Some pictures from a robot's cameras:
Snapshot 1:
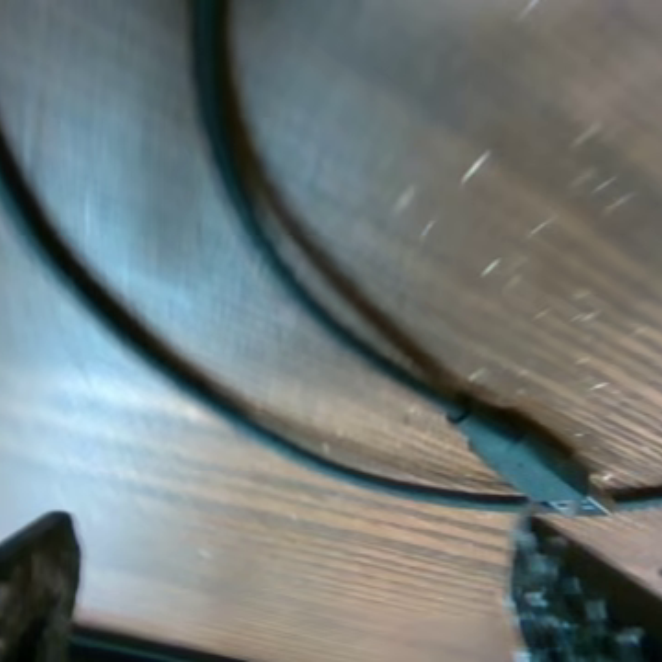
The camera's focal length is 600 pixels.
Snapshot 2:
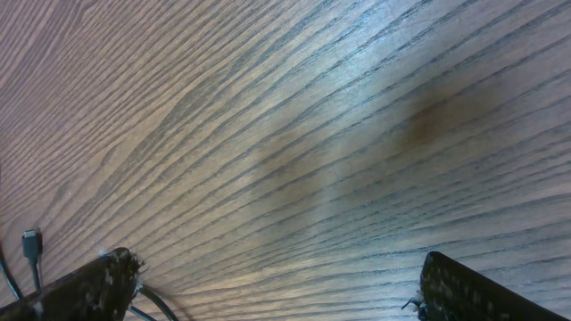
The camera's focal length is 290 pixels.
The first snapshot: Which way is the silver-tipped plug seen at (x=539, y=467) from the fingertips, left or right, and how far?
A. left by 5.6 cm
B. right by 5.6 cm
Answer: B
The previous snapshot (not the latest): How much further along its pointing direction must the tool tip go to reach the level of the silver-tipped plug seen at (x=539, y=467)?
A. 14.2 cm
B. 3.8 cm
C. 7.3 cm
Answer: B
